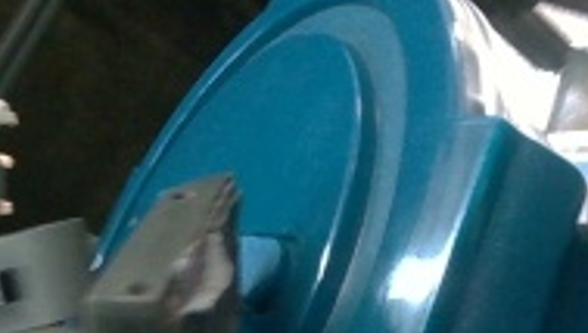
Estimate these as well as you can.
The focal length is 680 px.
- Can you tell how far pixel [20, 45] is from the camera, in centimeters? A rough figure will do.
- 104 cm
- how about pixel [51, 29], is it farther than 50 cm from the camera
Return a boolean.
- True
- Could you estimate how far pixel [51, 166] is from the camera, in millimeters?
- 1151 mm
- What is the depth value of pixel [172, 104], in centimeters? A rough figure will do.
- 127 cm
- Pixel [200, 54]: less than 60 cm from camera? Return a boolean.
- False
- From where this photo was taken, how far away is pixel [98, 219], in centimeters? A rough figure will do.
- 121 cm
